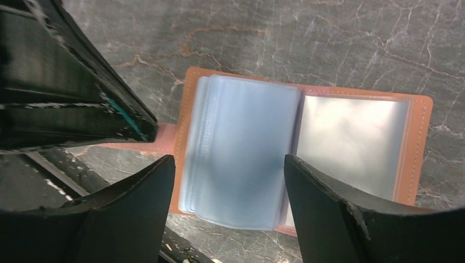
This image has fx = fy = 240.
Is the wallet at 254,120 leftward or rightward of the gripper?
Answer: right
